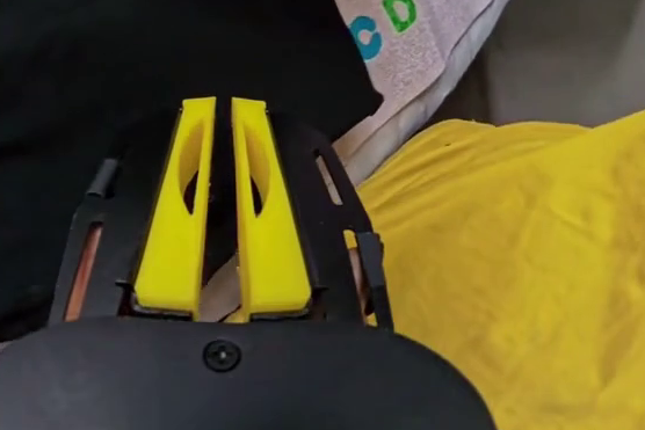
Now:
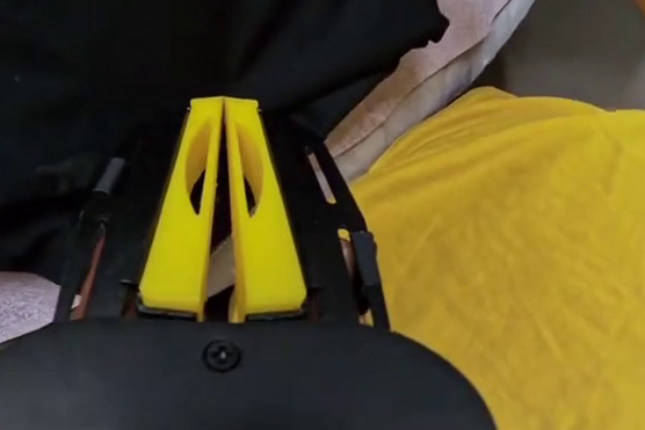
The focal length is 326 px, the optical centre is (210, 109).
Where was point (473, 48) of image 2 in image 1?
[428, 88]
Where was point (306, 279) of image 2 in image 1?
on the gripper
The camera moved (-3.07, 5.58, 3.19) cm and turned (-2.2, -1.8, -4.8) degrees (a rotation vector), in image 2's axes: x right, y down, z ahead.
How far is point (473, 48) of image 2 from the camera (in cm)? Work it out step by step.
Same point in image 1: (428, 88)
Lens distortion: too large to triangulate
Depth by eye ≈ 31.6 cm
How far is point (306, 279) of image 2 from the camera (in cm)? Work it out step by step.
Same point in image 1: it moves with the camera, so can't triangulate
Depth by eye ≈ 6.5 cm
